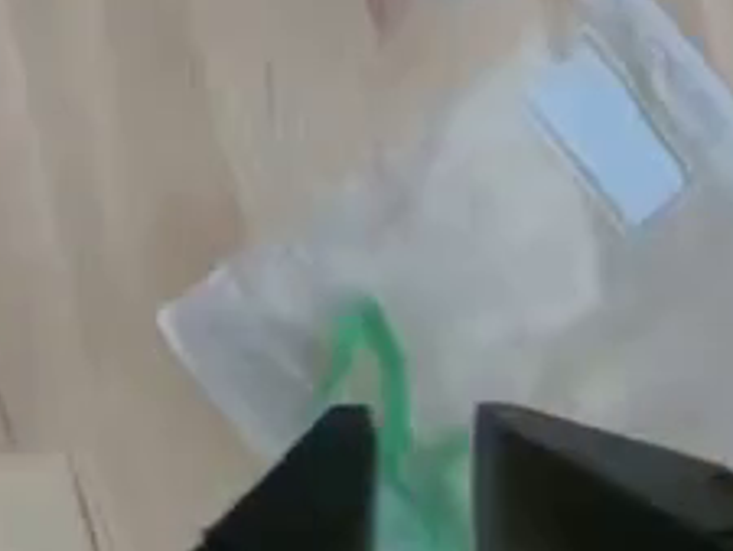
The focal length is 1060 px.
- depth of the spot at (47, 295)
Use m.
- Around 0.255 m.
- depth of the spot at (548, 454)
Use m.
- Around 0.093 m.
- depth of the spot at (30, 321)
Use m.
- Around 0.254 m.
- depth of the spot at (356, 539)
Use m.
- Around 0.077 m.
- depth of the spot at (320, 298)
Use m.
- Around 0.266 m.
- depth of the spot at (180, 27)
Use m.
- Around 0.258 m.
